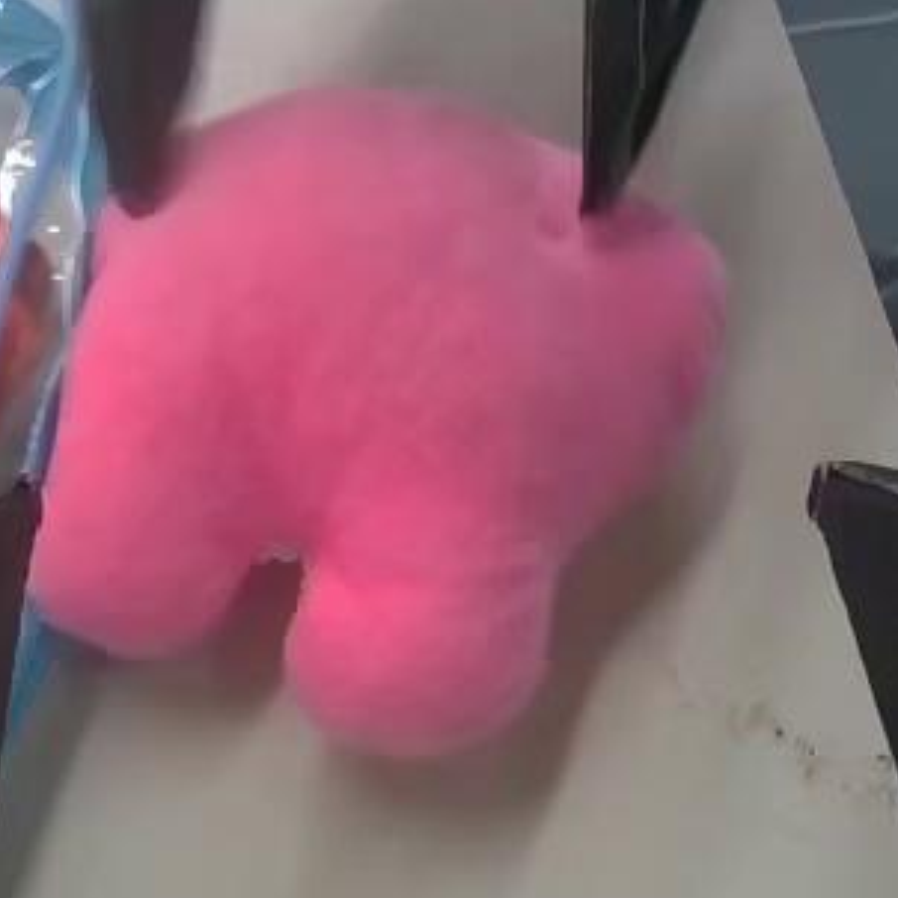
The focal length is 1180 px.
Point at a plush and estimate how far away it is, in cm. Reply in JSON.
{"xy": [373, 361], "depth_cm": 15.1}
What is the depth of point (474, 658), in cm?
15.2
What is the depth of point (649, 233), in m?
0.162
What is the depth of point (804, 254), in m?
0.210
